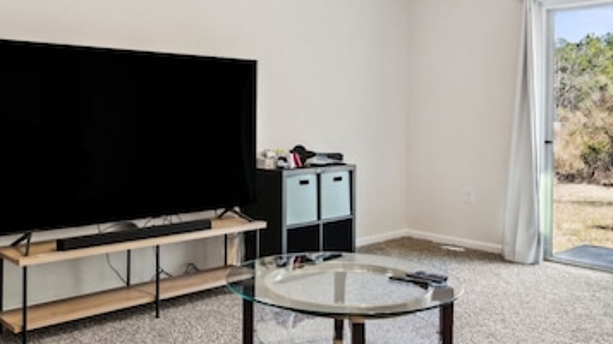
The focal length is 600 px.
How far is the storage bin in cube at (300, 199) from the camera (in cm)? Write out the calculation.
Edges: (299, 174), (301, 224)
Actual span ≈ 34.5 cm
Apparent span = sqrt((301 - 299)^2 + (224 - 174)^2) = 50 px
Distance = focal length * actual span / apparent span = 600 * 34.5 / 50 = 414.0 cm
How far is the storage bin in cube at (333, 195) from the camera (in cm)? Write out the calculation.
Edges: (335, 170), (336, 219)
Actual span ≈ 35.2 cm
Apparent span = sqrt((336 - 335)^2 + (219 - 170)^2) = 49 px
Distance = focal length * actual span / apparent span = 600 * 35.2 / 49 = 431.0 cm
